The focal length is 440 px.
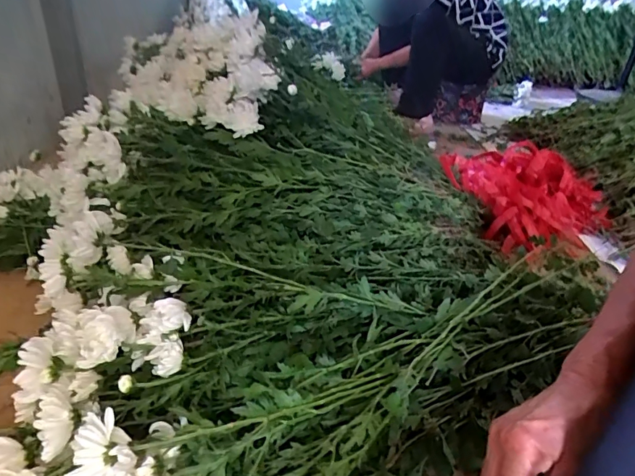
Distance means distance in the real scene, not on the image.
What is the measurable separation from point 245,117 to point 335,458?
523 mm

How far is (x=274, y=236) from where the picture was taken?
672 mm

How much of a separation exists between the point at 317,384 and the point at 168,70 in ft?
2.21

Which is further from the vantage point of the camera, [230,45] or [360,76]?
[360,76]

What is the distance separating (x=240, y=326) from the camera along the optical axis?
0.51 metres

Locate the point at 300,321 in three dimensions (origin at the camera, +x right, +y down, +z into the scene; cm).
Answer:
(-2.1, 10.5, 55.5)

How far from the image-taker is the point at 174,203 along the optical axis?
627 mm

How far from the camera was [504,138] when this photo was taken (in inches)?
72.23

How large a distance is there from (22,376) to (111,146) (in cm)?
31.6

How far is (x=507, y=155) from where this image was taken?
124.9 cm

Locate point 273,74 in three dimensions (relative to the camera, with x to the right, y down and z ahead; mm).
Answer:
(-68, -252, 679)

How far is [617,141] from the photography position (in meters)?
1.30

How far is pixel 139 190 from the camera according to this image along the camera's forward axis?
0.61 meters

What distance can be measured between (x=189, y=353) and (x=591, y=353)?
1.259 feet

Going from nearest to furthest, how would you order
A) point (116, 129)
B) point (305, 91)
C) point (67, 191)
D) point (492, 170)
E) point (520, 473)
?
point (520, 473), point (67, 191), point (116, 129), point (305, 91), point (492, 170)

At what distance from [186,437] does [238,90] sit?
1.713 feet

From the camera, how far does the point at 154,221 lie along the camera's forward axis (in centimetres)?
60.4

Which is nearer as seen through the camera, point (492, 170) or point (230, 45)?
point (230, 45)

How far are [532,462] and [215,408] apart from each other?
1.038 ft

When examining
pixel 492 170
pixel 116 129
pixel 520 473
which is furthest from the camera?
pixel 492 170

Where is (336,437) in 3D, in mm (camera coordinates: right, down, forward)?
(19, 198, 437)

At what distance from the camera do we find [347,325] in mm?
575

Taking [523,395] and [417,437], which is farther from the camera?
[523,395]
